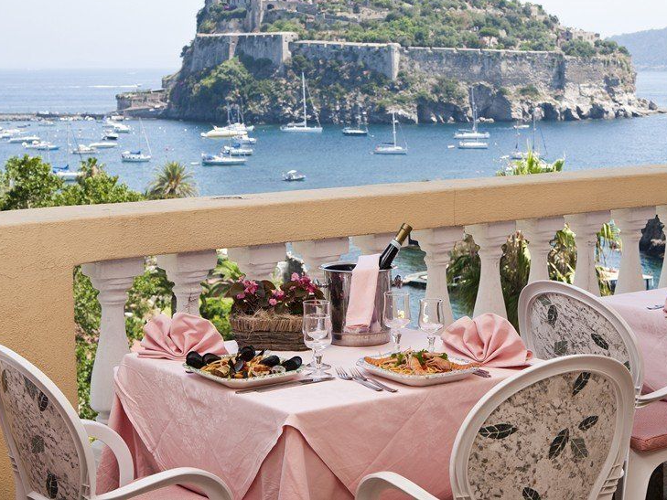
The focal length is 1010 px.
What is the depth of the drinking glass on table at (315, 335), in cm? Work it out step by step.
Endpoints: (316, 299), (316, 380)
Physical size ≈ 21.4 cm
Size in the image = 380 − 299 = 81 px
Distance from the camera = focal length × physical size ÷ size in the image = 1010 × 21.4 ÷ 81 = 266.8 cm
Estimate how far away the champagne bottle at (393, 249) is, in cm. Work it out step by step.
Endpoints: (407, 223), (381, 270)
Physical size ≈ 15.9 cm
Size in the image = √((407 − 381)² + (270 − 223)²) = 54 px
Distance from the camera = focal length × physical size ÷ size in the image = 1010 × 15.9 ÷ 54 = 297.4 cm
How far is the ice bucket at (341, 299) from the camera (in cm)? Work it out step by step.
Endpoints: (352, 262), (352, 346)
Physical size ≈ 24.5 cm
Size in the image = 346 − 262 = 84 px
Distance from the camera = focal length × physical size ÷ size in the image = 1010 × 24.5 ÷ 84 = 294.6 cm
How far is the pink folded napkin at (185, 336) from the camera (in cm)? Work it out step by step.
Endpoints: (132, 347), (224, 341)
Physical size ≈ 26.4 cm
Size in the image = √((224 − 132)² + (347 − 341)²) = 92 px
Distance from the camera = focal length × physical size ÷ size in the image = 1010 × 26.4 ÷ 92 = 289.8 cm
